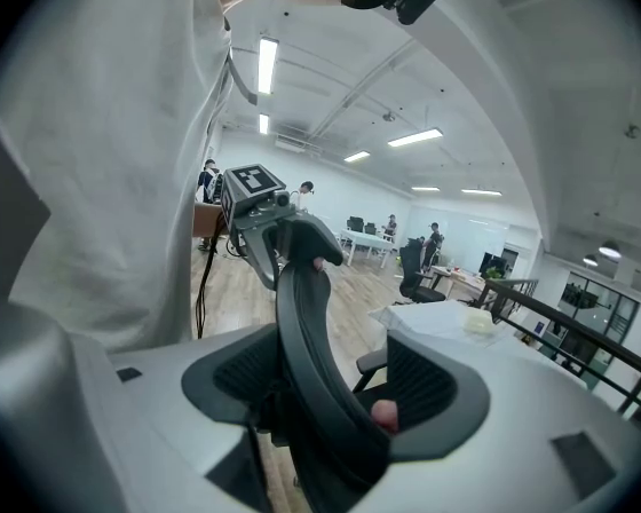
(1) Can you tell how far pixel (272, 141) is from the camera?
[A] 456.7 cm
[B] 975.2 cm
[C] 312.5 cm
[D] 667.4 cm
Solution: [A]
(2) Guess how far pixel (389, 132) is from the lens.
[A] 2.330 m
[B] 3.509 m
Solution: [B]
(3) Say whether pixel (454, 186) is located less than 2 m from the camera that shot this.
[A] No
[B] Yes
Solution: [A]
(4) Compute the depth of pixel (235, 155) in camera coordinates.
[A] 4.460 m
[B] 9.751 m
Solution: [A]
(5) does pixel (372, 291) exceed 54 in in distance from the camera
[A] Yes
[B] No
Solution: [A]
